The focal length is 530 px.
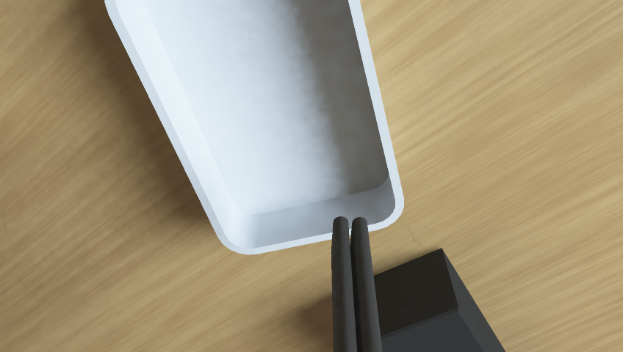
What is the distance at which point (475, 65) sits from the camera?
0.152 metres

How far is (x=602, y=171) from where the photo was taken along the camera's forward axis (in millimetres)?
172

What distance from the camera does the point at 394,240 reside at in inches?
7.46

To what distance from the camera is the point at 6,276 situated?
7.94 inches

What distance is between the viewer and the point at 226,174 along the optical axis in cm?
17.1

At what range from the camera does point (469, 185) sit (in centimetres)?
17.6

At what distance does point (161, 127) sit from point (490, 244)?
0.393ft

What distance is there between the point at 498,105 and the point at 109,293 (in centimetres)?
15.7

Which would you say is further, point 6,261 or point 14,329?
point 14,329

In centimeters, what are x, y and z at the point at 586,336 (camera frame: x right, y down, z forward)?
(11.2, 6.6, 21.7)

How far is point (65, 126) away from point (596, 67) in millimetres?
160

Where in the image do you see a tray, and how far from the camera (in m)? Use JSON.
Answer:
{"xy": [268, 113], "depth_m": 0.158}

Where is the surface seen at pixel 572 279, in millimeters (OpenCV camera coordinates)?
(98, 39, 199)

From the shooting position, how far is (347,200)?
172mm

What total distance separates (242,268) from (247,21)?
9.4cm

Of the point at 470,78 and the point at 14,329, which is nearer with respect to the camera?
the point at 470,78

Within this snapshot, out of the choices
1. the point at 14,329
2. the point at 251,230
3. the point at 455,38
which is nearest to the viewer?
the point at 455,38

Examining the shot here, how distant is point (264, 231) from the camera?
0.561 ft
